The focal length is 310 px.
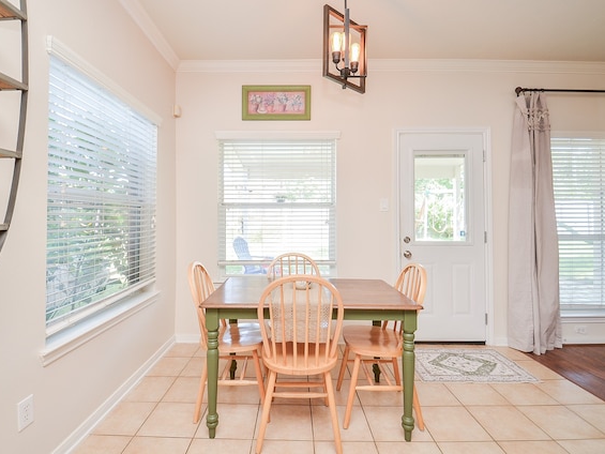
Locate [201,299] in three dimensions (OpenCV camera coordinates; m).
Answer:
(-0.65, 0.47, 1.98)

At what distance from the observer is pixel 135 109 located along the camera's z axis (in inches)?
88.2

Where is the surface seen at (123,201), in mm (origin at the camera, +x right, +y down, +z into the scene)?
(-1273, -178, 2155)

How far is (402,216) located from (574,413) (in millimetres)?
1826

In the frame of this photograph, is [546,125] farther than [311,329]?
Yes

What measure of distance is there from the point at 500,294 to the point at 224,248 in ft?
9.07

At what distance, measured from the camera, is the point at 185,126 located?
10.0 ft

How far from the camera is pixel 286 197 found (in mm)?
3071

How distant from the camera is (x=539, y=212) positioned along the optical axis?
2.95 meters

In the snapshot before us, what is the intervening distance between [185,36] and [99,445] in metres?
2.98

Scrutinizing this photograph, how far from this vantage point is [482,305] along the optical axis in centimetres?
309

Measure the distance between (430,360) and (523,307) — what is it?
107 cm

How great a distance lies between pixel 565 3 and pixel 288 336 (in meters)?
3.05

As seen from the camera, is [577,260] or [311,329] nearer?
[311,329]

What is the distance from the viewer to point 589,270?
10.4ft

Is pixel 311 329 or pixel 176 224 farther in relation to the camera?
pixel 176 224

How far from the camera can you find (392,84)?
10.1 feet

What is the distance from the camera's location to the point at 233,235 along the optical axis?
308 centimetres

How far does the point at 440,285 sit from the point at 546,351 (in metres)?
1.09

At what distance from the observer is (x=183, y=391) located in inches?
85.0

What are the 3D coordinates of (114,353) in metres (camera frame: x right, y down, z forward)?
(-1.23, 0.82, 1.97)
